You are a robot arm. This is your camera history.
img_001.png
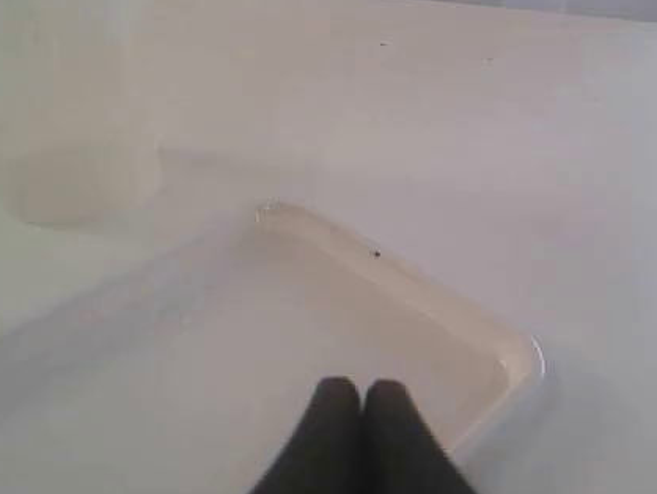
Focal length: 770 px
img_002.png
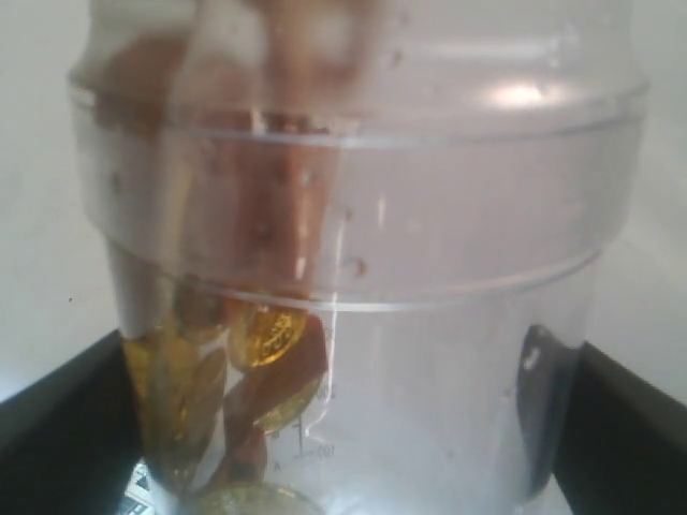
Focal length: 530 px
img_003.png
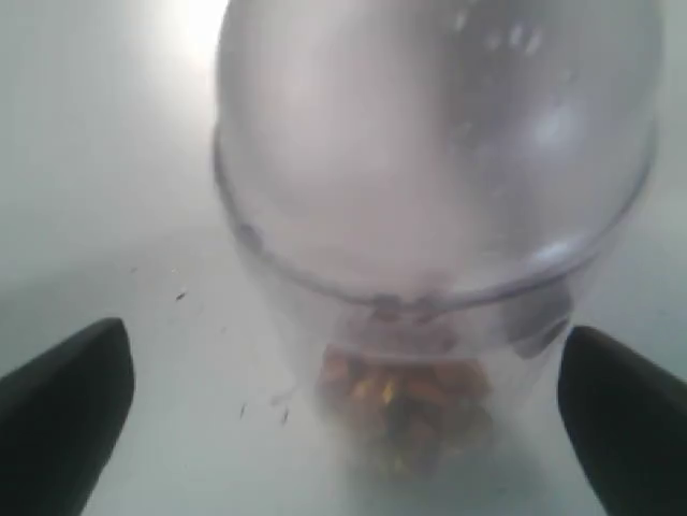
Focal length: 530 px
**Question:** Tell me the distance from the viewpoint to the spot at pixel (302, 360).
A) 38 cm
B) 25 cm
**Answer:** B

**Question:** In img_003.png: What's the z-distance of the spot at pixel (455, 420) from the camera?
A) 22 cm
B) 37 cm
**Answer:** A

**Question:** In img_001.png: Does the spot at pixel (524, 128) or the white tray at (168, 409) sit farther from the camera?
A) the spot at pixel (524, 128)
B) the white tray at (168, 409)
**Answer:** A

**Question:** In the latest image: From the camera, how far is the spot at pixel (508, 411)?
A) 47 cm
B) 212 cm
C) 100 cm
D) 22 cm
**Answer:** D

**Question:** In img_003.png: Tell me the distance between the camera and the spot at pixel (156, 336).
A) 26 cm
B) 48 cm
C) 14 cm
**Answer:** A

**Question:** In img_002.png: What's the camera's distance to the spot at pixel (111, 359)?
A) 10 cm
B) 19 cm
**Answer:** A

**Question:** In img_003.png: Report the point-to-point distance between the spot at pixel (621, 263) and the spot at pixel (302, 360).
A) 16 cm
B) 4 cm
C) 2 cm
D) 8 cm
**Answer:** A

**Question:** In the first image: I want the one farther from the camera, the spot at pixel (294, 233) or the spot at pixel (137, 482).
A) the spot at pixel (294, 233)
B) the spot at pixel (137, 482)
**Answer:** A

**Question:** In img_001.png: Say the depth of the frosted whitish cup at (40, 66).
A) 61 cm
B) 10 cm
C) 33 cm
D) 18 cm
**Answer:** C

